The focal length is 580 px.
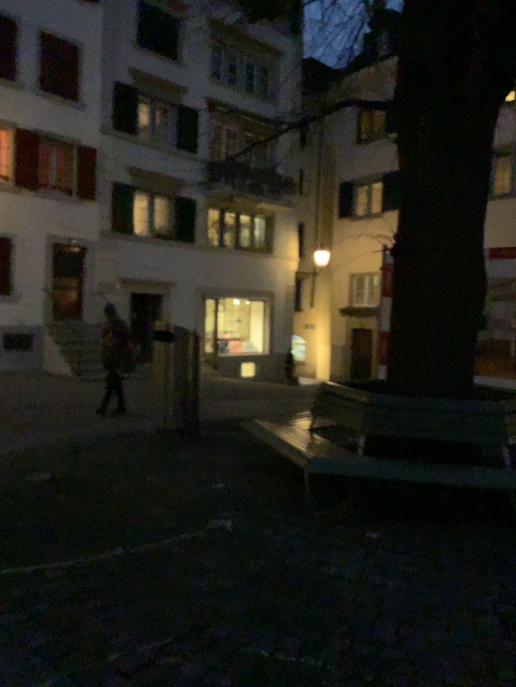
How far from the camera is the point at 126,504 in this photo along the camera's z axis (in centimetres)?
361

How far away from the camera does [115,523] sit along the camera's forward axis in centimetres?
329

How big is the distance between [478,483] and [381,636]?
1.51 meters

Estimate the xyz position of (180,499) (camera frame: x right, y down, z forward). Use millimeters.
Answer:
(-498, 1058, 3738)

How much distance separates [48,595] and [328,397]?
2502mm

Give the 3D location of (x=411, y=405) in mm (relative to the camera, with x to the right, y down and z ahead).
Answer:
(1011, 455, 3785)

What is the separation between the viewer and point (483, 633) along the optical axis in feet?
7.40

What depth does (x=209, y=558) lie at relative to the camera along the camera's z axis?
287cm

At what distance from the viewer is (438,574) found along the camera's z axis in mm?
2744

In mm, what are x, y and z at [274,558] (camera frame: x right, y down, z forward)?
(86, 1113, 2887)

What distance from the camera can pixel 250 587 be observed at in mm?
2559

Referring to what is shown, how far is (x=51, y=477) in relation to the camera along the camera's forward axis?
411 centimetres

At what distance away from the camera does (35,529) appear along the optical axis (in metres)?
3.13

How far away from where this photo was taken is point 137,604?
2.35 meters
